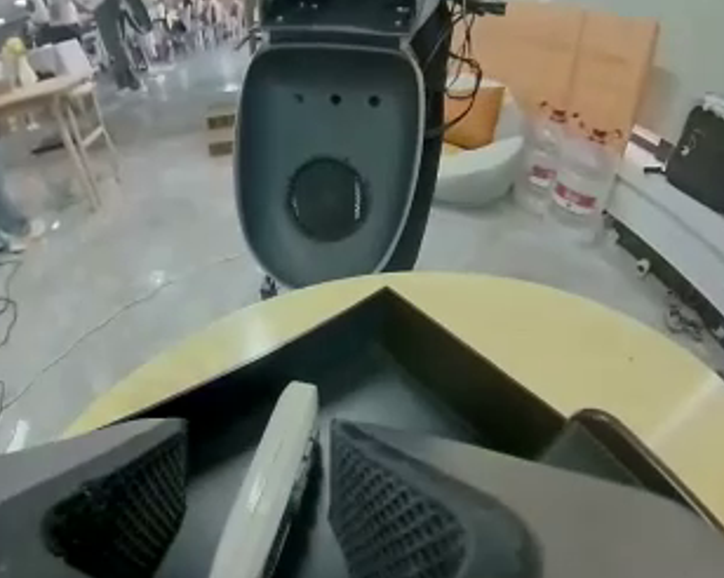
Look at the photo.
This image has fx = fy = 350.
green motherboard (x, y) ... Not in the image.
